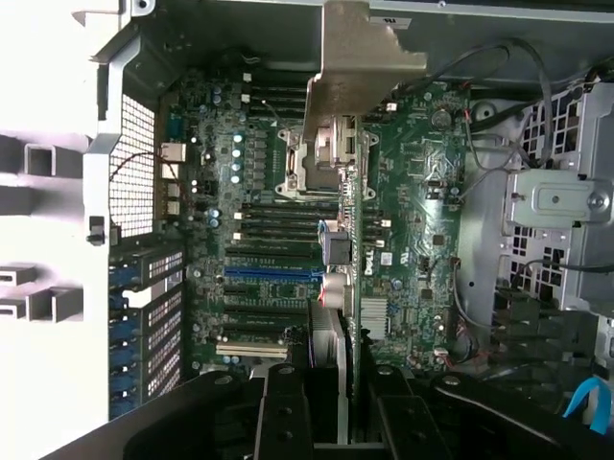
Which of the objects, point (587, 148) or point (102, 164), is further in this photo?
point (587, 148)

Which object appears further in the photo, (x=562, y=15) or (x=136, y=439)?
(x=562, y=15)

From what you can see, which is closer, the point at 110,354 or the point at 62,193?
the point at 110,354

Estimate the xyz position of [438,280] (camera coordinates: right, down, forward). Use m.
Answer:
(0.140, 0.048, 0.397)

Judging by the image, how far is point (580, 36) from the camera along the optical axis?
0.27m

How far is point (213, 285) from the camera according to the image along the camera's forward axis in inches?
15.66

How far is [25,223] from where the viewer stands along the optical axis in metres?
0.41

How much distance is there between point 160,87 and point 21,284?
0.28 meters

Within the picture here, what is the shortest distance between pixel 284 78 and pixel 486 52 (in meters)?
0.18

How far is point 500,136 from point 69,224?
1.551ft

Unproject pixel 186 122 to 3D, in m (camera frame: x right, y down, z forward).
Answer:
(-0.121, -0.115, 0.383)

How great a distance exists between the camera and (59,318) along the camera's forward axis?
37.9 centimetres

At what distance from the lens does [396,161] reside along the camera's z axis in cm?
38.7

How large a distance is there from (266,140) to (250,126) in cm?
2.0

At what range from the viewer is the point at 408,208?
0.39 metres

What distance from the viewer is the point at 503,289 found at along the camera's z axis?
344 millimetres

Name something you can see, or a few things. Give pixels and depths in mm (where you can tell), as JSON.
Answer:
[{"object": "silver bracket", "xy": [365, 57], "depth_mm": 93}, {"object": "finned heatsink", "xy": [327, 331]}]

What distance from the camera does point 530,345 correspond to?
0.33 m
